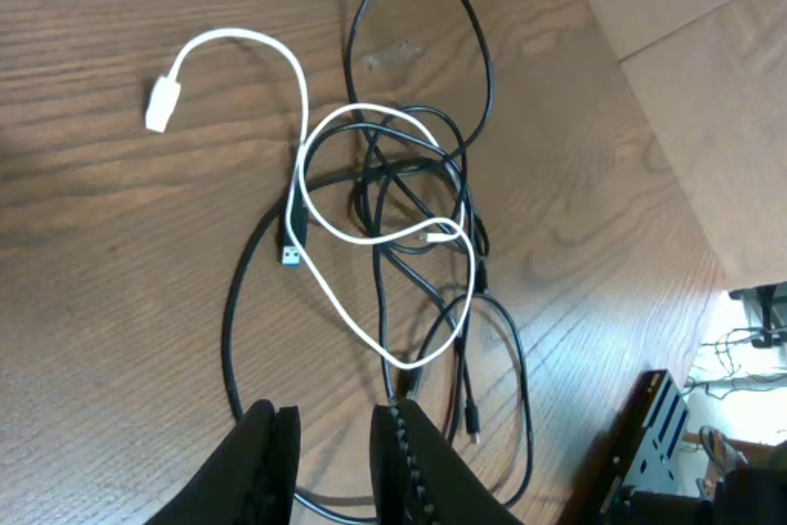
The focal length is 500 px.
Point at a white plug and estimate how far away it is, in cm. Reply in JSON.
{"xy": [164, 97], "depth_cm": 30.5}
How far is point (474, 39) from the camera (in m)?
0.541
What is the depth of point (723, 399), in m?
2.353
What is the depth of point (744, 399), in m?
2.470
